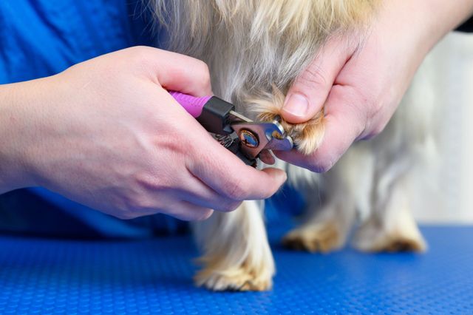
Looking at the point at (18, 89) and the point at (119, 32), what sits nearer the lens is the point at (18, 89).
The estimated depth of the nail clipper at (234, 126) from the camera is 53.2 cm.
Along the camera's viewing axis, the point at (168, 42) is 59.8 cm out.
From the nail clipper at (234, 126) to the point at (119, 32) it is 19.3 cm.
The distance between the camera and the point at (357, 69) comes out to 55.4 cm.
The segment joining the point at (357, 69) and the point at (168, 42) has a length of 13.0 cm.
